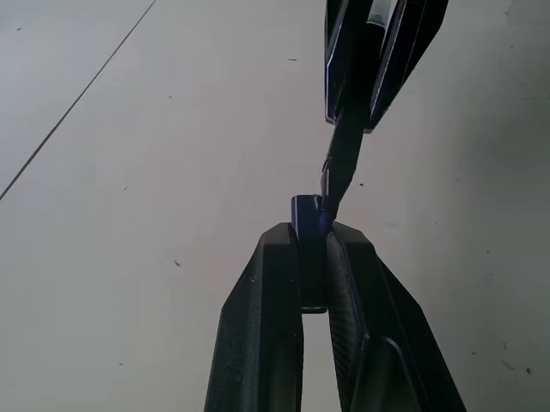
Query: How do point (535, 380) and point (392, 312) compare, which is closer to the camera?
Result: Point (392, 312).
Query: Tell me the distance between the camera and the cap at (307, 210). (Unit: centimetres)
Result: 9.7 cm.
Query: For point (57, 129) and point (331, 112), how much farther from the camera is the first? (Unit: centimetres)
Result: 9.6 cm.
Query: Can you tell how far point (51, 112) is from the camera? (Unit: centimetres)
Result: 21.6 cm.
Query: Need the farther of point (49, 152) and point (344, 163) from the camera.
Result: Point (49, 152).
